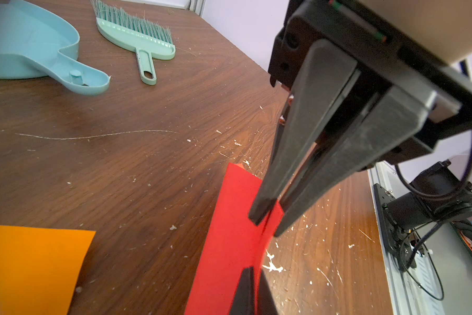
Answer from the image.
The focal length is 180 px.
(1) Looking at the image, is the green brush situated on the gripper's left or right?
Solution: My answer: left.
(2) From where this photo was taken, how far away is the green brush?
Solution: Roughly 0.311 metres.
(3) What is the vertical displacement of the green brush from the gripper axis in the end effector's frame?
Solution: Approximately 0.147 metres up.
